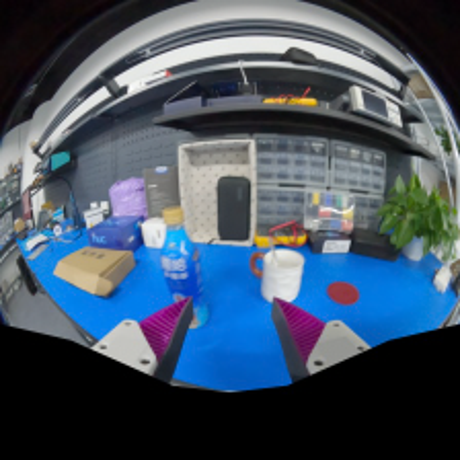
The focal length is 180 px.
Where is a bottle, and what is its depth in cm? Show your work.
Location: (181, 265)
Edge pixels: (164, 270), (199, 264)
Size in pixels = √((199 − 164)² + (270 − 264)²) = 36 px
Physical size ≈ 5.2 cm
Depth = focal length × physical size ÷ size in pixels = 180 × 5.2 ÷ 36 = 26.0 cm
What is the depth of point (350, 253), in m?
0.51
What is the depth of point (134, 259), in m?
0.53
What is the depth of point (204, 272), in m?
0.47
